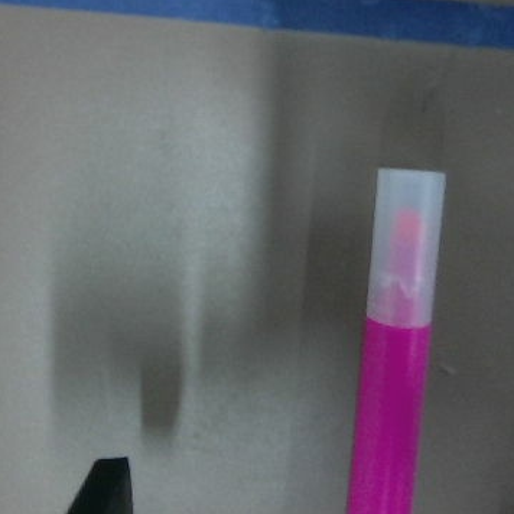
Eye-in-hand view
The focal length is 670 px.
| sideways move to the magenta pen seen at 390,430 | Right 14 millimeters. |
